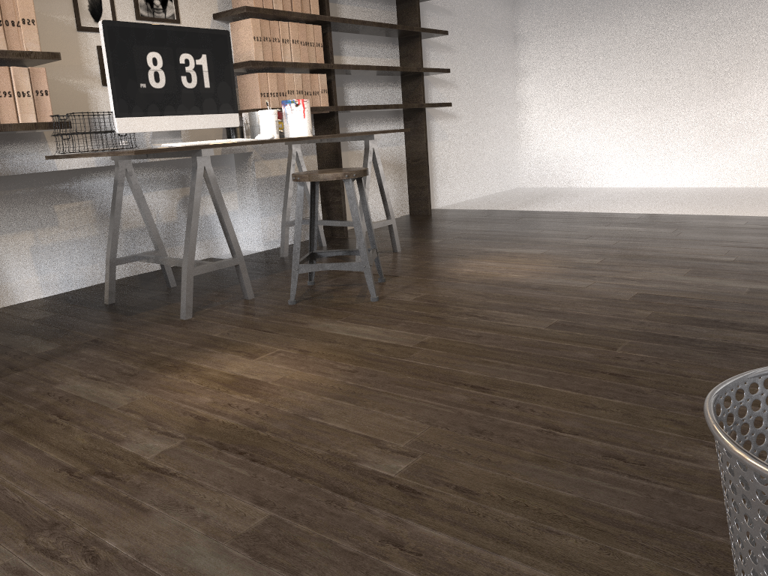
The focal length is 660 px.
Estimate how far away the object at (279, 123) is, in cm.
339.3
